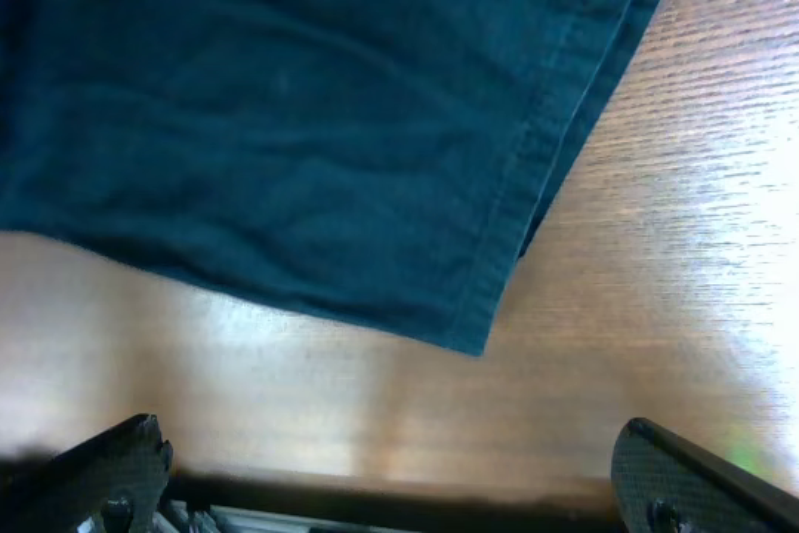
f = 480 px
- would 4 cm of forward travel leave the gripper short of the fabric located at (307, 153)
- Yes.
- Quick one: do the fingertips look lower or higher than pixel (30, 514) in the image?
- Higher.
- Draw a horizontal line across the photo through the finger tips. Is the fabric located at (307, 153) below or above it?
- Above.
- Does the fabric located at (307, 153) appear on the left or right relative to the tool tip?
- Left.
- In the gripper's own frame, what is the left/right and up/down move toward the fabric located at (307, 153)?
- Left 3.0 cm, up 3.6 cm.
